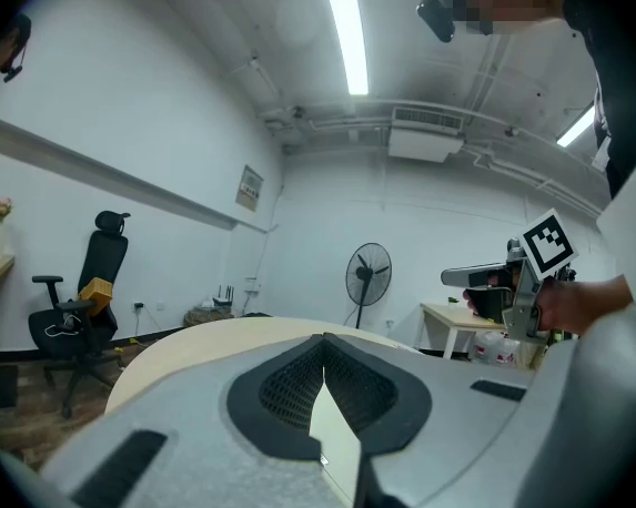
- Quick one: depth of pixel column 233, row 170? Use meters.
- Approx. 1.79 m.
- Let me know the depth of pixel column 454, row 233. Use meters.
- Approx. 2.02 m.
- Distance between pixel column 454, row 233 and pixel column 255, row 136 please
Use meters.
- Approx. 3.13 m.
- Quick one: depth of pixel column 255, row 136? Use meters.
- Approx. 1.98 m.
- Given 3.7 m, is pixel column 401, row 326 nearer the camera than that?
- Yep.
- Please report the distance between the lens and pixel column 238, row 288. Use meters.
- Approx. 2.26 m.
